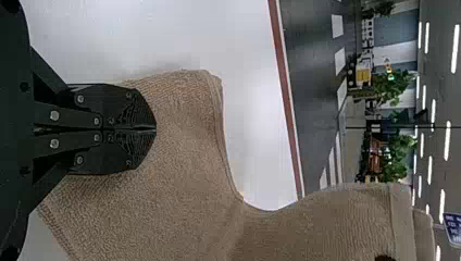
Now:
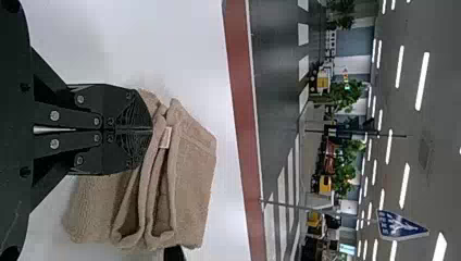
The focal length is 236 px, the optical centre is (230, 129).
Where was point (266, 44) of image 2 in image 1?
[300, 39]
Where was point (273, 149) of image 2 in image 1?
[313, 149]
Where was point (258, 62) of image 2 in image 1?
[292, 58]
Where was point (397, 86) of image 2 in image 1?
[453, 70]
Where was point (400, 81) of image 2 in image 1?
[457, 63]
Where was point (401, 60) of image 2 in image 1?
[457, 40]
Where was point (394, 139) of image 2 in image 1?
[452, 132]
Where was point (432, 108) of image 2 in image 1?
out of view
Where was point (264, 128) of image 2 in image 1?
[303, 127]
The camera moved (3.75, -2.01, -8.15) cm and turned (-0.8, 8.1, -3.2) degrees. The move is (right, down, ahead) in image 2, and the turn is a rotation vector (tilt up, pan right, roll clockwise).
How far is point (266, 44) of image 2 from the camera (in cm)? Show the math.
In image 1: (300, 39)
Lens distortion: small
Without the rotation = (300, 39) rotated by (0.8, -8.1, 3.2) degrees = (270, 41)
Parallax in x = 270 − 266 = 4 px, too small to triangulate
Depth by eye ≈ 362.5 cm
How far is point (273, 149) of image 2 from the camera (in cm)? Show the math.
In image 1: (313, 149)
Lens distortion: small
Without the rotation = (313, 149) rotated by (0.8, -8.1, 3.2) degrees = (276, 149)
Parallax in x = 276 − 273 = 3 px, too small to triangulate
Depth by eye ≈ 423.7 cm
